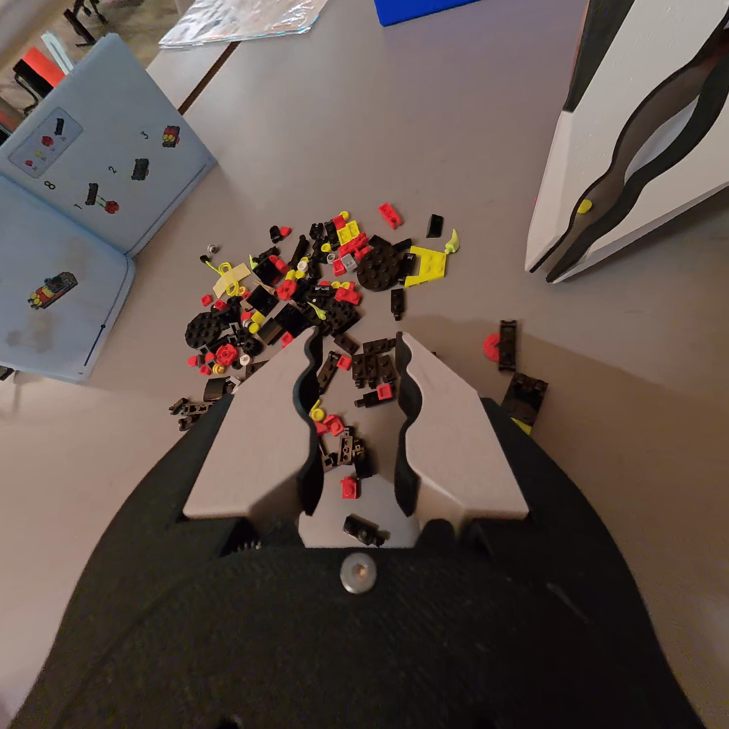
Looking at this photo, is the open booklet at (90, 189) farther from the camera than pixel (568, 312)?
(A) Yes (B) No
A
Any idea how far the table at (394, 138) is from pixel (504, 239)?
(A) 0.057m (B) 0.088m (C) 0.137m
C
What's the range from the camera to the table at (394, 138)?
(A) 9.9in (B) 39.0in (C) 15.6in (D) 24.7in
A
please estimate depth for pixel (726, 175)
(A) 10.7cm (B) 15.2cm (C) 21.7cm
A
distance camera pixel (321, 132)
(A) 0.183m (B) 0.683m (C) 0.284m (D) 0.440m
C
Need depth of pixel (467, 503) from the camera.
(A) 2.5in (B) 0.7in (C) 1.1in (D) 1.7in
A
